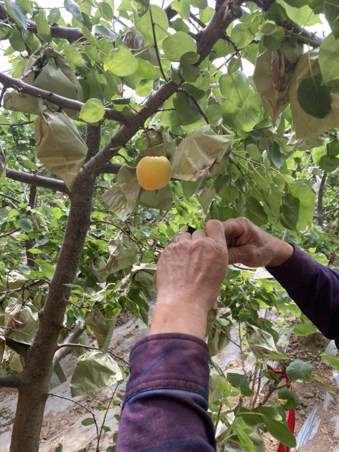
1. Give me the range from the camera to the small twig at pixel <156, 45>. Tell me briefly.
It's roughly 45.7 centimetres from the lens.
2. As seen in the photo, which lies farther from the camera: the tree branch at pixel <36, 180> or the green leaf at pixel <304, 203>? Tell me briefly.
The tree branch sits farther back.
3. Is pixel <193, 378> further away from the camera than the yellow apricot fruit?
No.
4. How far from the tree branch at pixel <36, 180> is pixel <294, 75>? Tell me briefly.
Roughly 59.6 centimetres.
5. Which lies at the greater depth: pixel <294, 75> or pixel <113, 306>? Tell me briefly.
Pixel <113, 306> is the farther one.
